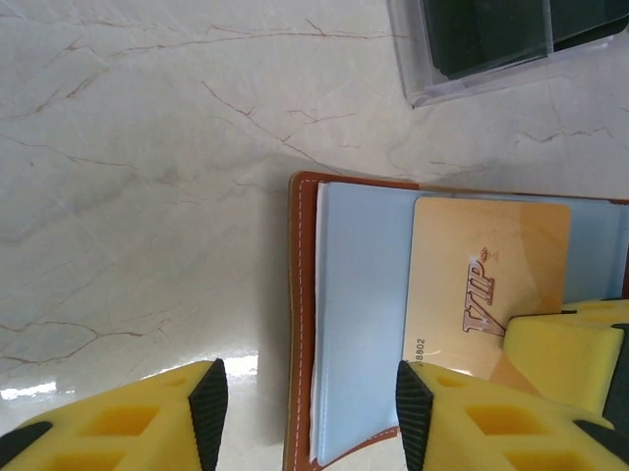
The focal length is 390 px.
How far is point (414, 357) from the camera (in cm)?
14.5
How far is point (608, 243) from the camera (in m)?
0.150
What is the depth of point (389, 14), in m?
0.141
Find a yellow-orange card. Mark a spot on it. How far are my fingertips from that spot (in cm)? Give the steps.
Where the fingertips would meet: pixel (312, 382), depth: about 9.3 cm
Yellow-orange card: pixel (487, 259), depth: about 13.9 cm
Forward = object depth - fingertip depth = 13.9 - 9.3 = 4.6 cm
Right of the fingertips: about 6.4 cm
Down from the fingertips: about -2.7 cm
Straight-line distance = sqrt(forward^2 + right^2 + down^2) = sqrt(4.6^2 + 6.4^2 + (-2.7)^2) = 8.3 cm
